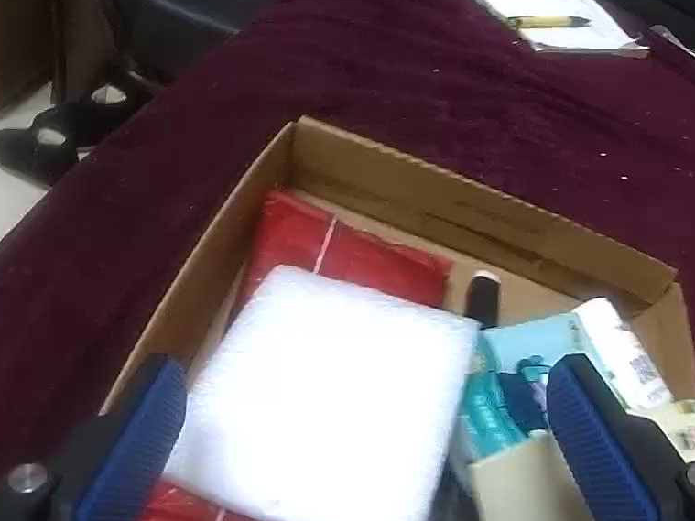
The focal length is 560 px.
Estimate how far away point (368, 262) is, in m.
0.22
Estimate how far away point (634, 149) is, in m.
0.41
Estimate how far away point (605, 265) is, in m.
0.26
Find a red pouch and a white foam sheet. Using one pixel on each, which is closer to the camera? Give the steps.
Red pouch: pixel (300, 233), depth ≈ 21.7 cm
White foam sheet: pixel (320, 412), depth ≈ 14.2 cm
Depths: 14.2 < 21.7
Closer: white foam sheet
